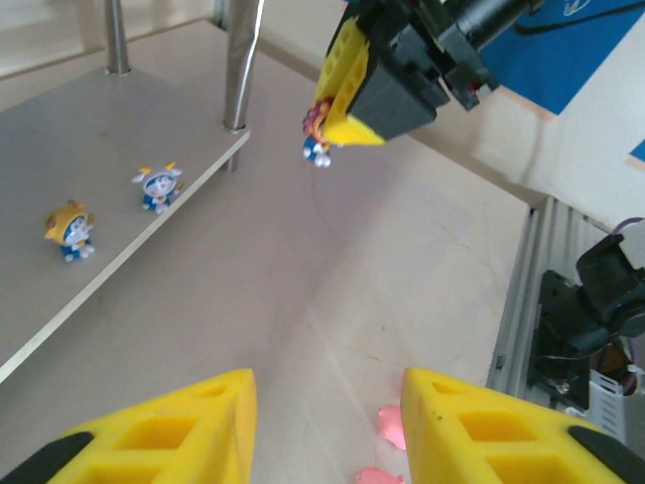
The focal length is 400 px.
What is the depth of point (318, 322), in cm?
41.7
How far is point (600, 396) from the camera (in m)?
0.462
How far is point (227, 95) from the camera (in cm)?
45.0
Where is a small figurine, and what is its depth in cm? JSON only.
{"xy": [68, 224], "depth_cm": 28.8}
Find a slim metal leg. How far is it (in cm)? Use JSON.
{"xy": [238, 22], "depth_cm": 39.5}
